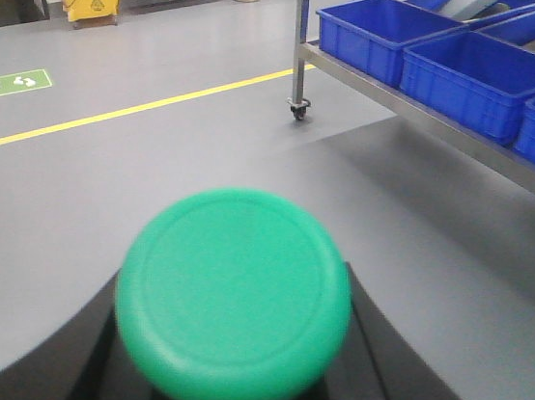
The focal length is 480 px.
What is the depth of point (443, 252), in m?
1.550
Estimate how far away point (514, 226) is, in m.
1.638
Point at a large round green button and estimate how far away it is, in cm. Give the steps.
Pixel: (232, 298)
Edges: (116, 300), (349, 300)
Span in the image = 349 − 116 = 233 px
Physical span ≈ 4.0 cm
Depth = focal length × physical span / span in the image = 480 × 4.0 / 233 = 8.2 cm
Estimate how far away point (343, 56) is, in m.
1.858
